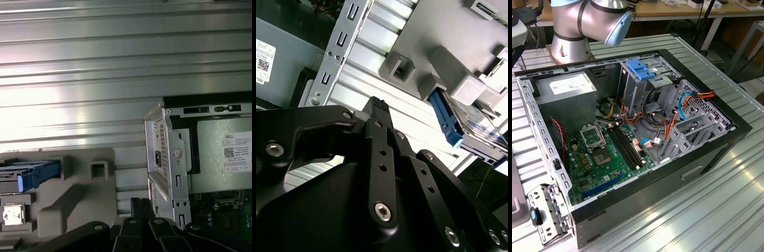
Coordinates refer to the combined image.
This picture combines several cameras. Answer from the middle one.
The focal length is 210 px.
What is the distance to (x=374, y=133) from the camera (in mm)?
111

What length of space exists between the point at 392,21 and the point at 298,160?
0.29 meters

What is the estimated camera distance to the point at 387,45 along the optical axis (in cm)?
33.5

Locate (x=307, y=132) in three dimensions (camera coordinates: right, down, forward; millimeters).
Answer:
(-33, 3, 90)

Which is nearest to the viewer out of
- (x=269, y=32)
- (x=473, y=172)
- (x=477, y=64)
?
(x=269, y=32)

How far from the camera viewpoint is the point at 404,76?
1.073 ft

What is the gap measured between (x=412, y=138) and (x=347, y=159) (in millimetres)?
338

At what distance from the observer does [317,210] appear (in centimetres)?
6.2

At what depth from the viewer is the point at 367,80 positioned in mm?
367

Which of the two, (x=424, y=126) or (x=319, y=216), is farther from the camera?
(x=424, y=126)

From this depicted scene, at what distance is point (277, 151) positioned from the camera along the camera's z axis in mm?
69

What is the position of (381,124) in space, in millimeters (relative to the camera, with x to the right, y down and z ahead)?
(0, -1, 123)

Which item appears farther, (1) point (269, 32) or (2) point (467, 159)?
(2) point (467, 159)

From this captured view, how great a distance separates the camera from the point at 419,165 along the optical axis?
101mm

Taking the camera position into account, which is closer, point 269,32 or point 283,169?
point 283,169

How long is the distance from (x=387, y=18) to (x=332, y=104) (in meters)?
0.18

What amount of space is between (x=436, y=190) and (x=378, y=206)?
3.3cm

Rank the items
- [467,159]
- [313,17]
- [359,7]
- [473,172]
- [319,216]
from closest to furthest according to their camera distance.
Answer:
[319,216] → [359,7] → [313,17] → [467,159] → [473,172]

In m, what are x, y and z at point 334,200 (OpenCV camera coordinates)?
(-0.016, 0.025, 0.069)

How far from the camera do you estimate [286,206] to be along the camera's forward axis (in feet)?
0.19

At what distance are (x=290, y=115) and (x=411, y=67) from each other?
25.9 centimetres

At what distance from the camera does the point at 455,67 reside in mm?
251
